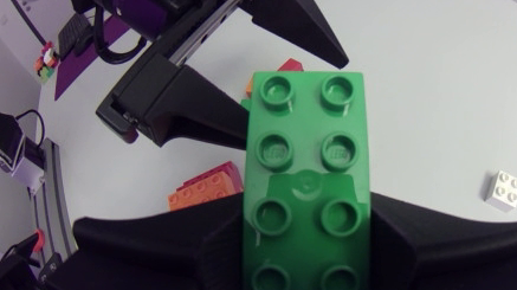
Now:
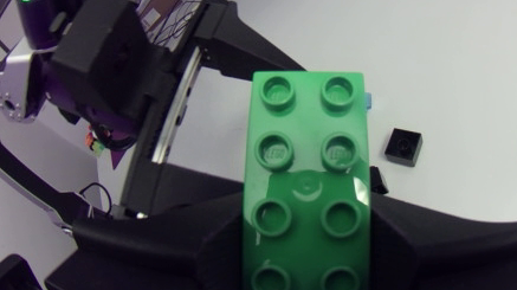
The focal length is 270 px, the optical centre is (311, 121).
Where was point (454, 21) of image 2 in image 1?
[439, 39]
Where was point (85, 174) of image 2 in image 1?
[27, 99]
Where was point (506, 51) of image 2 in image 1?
[483, 83]
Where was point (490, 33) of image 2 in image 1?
[471, 61]
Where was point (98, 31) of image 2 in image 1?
moved
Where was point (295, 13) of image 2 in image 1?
out of view
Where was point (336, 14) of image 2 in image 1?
out of view
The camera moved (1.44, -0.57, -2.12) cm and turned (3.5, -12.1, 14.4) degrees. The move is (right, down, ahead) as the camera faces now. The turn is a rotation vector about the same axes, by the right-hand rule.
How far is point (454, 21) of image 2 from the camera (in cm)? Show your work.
Match in image 1: (439, 39)
Lens distortion: too large to triangulate
Depth by eye ≈ 34.0 cm
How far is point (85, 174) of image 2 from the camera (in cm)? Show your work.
Match in image 1: (27, 99)
Lens distortion: too large to triangulate
Depth by eye ≈ 184.9 cm
